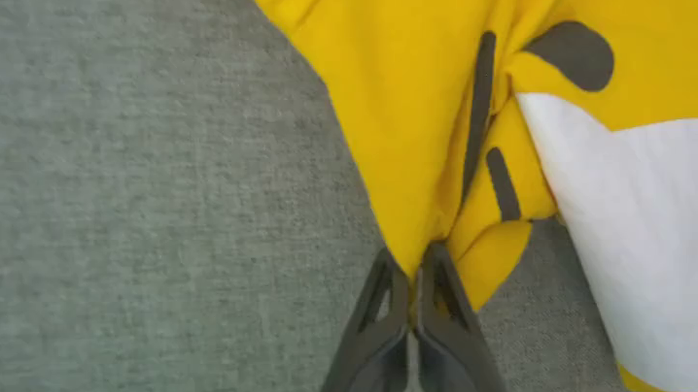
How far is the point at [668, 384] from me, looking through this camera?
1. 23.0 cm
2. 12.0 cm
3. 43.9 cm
2
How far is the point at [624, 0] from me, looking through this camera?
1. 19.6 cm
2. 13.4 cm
2
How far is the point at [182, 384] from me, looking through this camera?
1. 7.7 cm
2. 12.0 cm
2
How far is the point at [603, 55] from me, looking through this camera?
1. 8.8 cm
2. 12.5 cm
2
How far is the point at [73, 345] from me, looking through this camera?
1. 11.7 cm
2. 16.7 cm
1
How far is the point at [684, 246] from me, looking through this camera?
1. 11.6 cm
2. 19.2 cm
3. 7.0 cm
1
